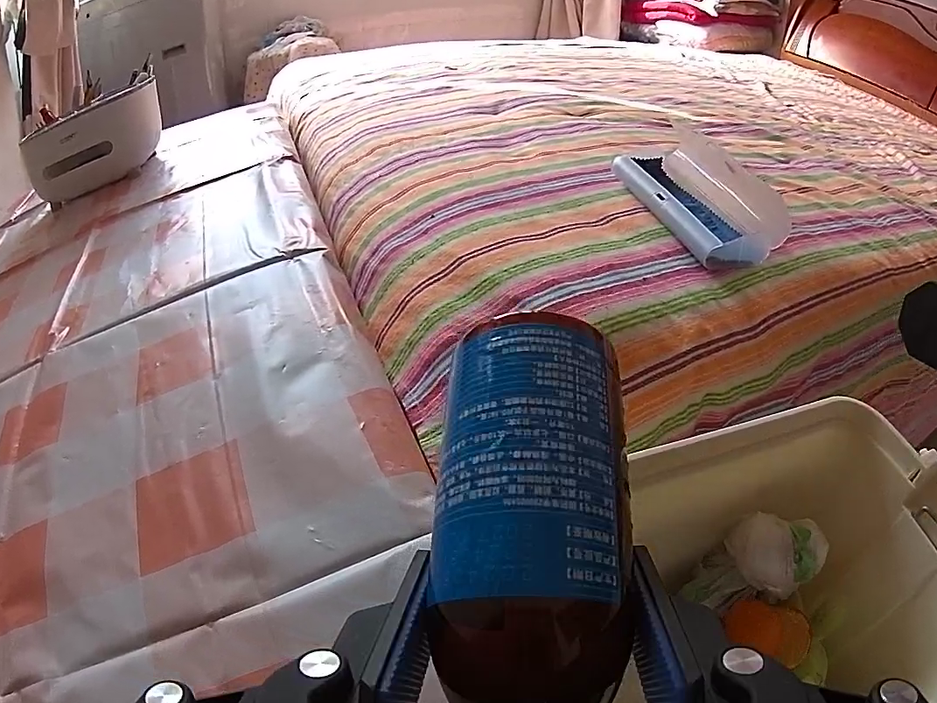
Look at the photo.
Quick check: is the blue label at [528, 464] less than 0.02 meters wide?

no

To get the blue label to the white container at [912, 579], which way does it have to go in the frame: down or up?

down

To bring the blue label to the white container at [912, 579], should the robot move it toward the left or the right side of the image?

right

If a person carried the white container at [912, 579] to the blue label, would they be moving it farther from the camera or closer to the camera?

closer

